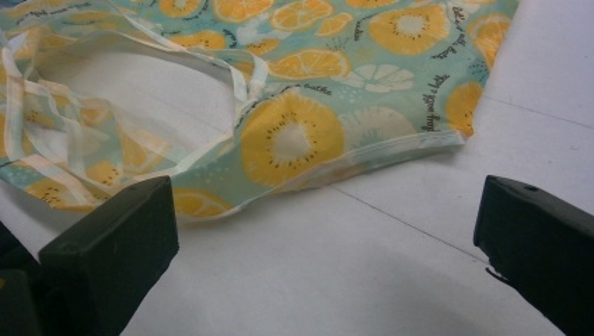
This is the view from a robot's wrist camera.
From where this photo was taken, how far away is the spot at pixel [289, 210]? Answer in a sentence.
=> The camera is 14.5 cm from the spot at pixel [289, 210].
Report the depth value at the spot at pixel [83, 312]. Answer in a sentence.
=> The camera is 5.7 cm from the spot at pixel [83, 312].
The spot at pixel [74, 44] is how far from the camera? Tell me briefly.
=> 23.8 cm from the camera.
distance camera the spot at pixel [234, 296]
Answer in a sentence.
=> That's 12.7 cm.
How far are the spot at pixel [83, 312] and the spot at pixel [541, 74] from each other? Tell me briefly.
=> Close to 22.8 cm.
